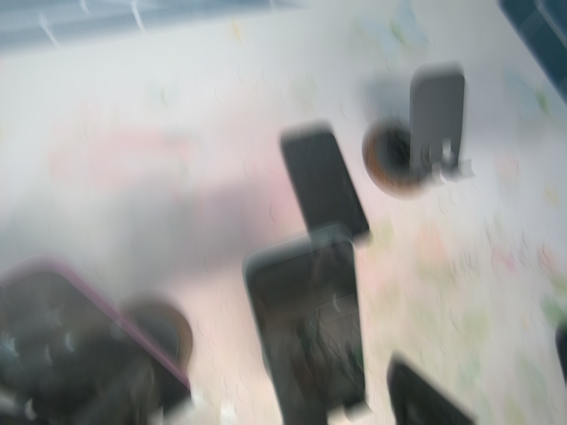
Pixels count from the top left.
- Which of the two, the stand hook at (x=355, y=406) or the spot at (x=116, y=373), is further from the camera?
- The stand hook at (x=355, y=406)
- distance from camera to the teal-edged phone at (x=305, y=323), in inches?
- Roughly 6.0 inches
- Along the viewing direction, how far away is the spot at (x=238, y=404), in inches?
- Roughly 8.7 inches
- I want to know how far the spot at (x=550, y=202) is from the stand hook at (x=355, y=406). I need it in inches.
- Roughly 14.9 inches
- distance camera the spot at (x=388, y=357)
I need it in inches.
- Roughly 10.0 inches
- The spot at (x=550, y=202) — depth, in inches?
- Roughly 13.7 inches
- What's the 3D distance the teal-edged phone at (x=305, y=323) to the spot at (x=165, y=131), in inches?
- Roughly 11.1 inches
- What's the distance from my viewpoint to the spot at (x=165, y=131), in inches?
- Roughly 12.1 inches
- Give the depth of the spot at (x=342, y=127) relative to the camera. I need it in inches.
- Roughly 13.5 inches
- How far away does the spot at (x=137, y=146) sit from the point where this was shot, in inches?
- Roughly 11.6 inches
